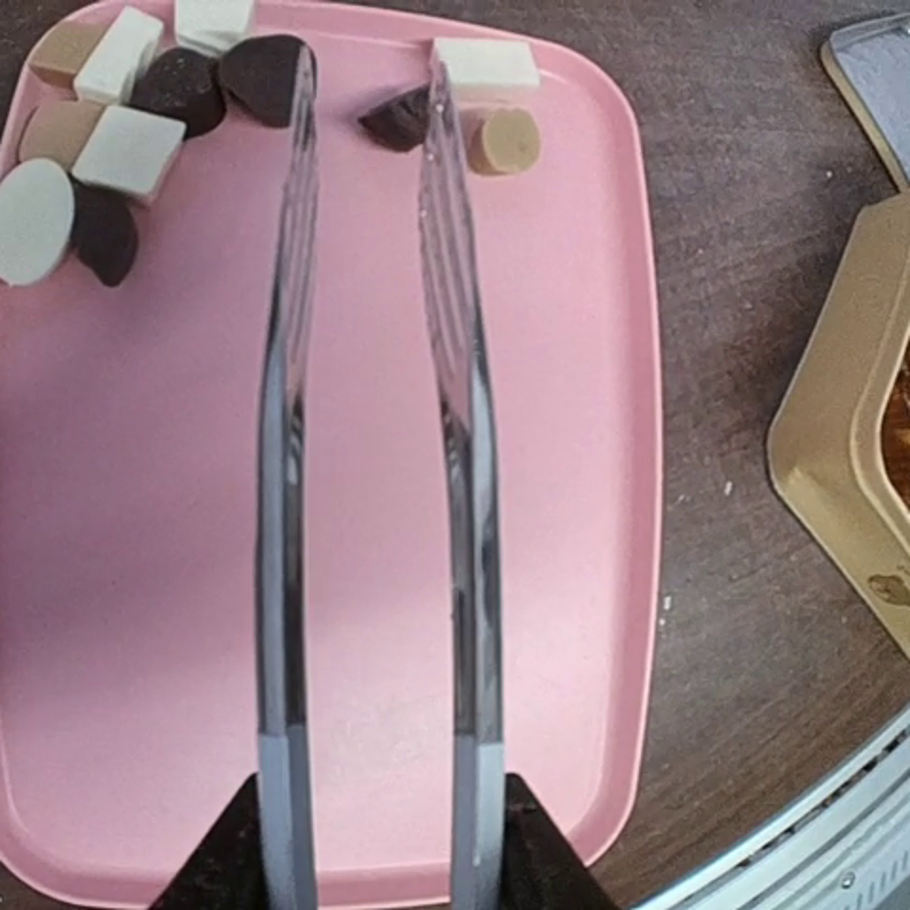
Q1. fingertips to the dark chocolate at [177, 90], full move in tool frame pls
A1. Left: 6.5 cm / up: 12.6 cm / forward: 14.0 cm.

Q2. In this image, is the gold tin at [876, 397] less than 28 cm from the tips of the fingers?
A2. Yep.

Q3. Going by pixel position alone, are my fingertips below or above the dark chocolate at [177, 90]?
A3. Below.

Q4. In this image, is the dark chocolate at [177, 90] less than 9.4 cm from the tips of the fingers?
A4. Nope.

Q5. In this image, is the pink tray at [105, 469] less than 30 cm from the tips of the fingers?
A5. Yep.

